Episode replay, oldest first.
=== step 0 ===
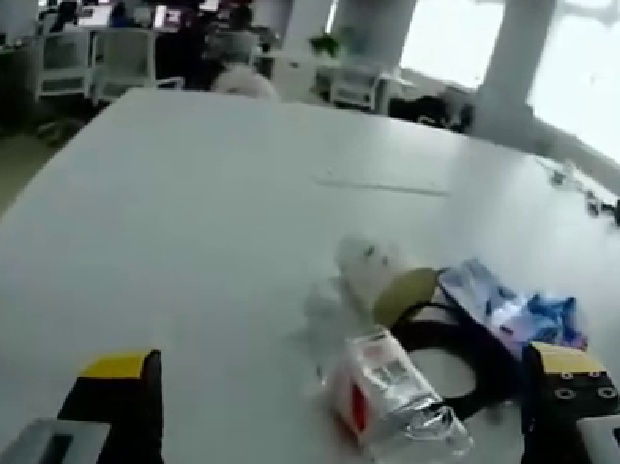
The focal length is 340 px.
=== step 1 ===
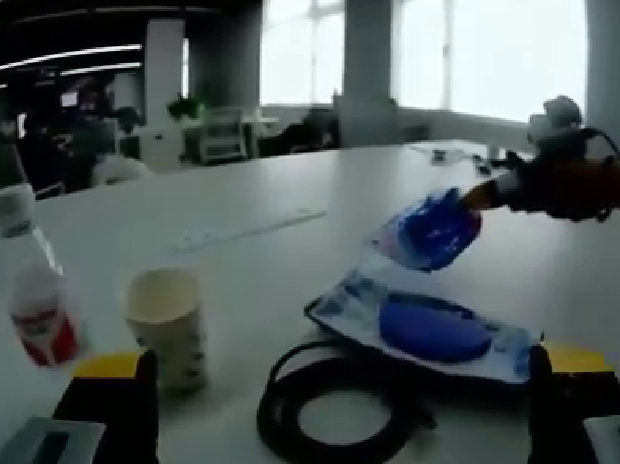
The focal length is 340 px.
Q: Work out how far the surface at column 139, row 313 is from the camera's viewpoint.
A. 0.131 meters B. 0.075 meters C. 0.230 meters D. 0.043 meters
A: C.
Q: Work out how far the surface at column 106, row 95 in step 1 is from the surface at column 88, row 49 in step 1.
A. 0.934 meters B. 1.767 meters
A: A.
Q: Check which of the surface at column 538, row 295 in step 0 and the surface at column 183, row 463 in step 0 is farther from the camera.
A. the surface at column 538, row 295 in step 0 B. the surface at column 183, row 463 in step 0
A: A.
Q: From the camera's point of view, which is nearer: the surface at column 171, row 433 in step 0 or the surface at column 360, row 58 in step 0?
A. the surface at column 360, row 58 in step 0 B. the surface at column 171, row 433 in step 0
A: B.
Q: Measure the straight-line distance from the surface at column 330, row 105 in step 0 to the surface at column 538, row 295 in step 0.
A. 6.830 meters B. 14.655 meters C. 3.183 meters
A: C.
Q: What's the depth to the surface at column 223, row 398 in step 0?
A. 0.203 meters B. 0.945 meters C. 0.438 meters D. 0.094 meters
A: A.
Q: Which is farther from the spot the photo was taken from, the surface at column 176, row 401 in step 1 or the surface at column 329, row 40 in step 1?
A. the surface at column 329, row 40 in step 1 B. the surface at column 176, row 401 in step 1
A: A.
